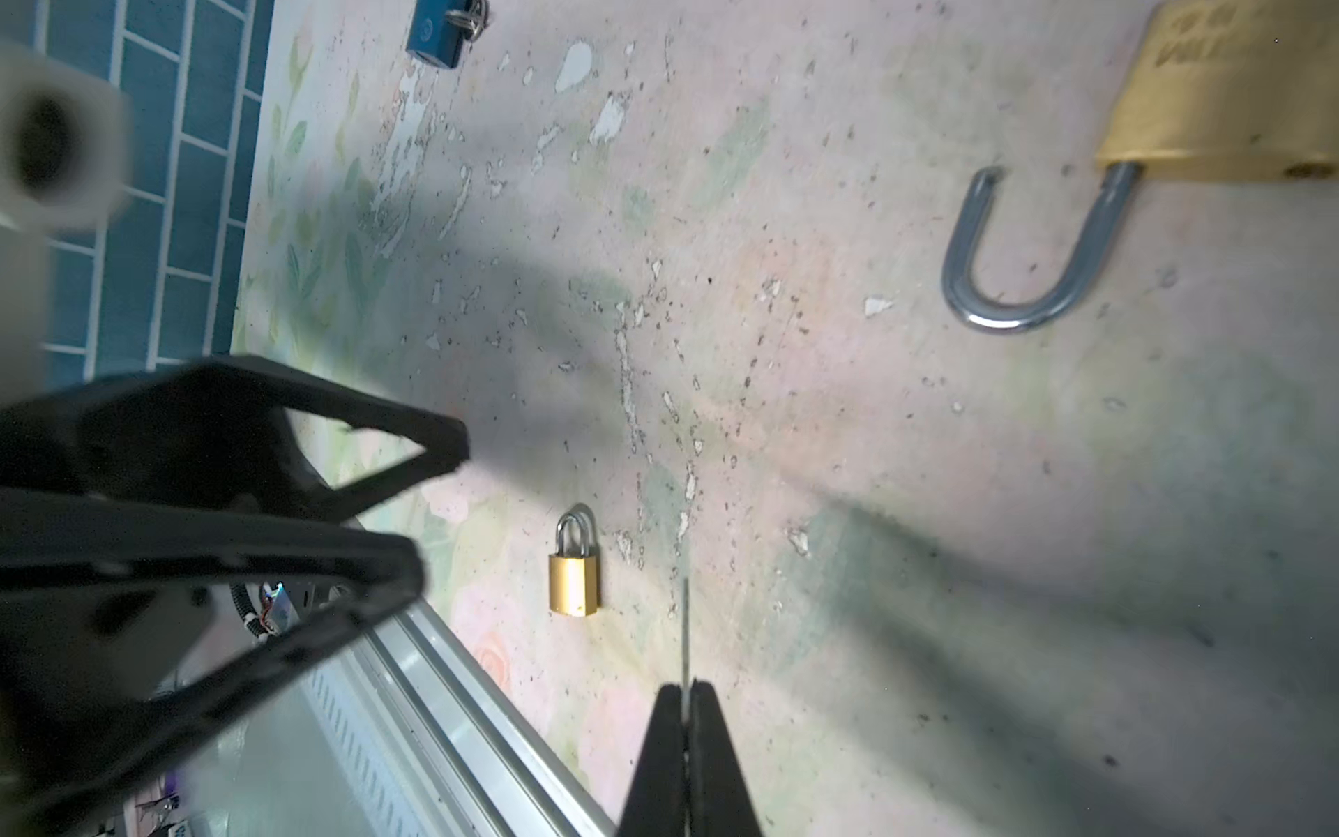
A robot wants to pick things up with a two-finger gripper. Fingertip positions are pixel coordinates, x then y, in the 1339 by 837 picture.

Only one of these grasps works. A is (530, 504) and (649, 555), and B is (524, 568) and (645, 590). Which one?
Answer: B

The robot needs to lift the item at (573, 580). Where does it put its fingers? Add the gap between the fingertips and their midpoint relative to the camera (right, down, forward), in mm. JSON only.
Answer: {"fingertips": [[544, 573], [618, 588]], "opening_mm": 41, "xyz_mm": [-39, 51, 181]}

